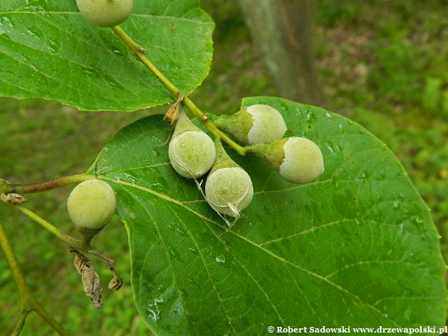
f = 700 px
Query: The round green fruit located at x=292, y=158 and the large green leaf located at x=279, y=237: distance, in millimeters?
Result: 27 mm
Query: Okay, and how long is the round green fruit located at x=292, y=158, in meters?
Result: 0.019 m
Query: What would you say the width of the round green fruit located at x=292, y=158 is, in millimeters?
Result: 11 mm
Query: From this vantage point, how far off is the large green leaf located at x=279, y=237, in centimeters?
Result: 18.8 cm
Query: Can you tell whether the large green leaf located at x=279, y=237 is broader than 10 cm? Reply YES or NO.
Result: NO
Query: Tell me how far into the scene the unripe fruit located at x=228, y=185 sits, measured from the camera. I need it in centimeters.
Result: 16.6 cm
